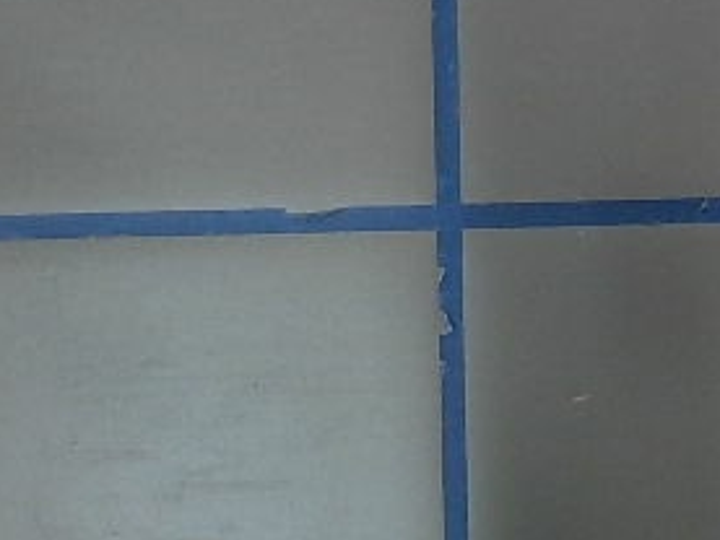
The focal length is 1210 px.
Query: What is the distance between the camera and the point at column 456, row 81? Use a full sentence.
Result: Looking through the camera, the point at column 456, row 81 is about 47.0 cm away.
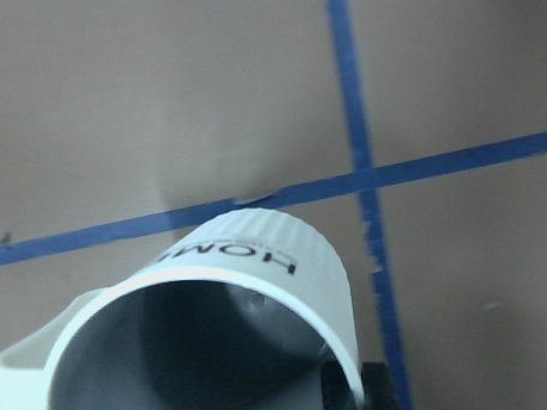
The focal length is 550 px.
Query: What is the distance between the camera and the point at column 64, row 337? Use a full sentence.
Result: Looking through the camera, the point at column 64, row 337 is about 13.9 cm away.
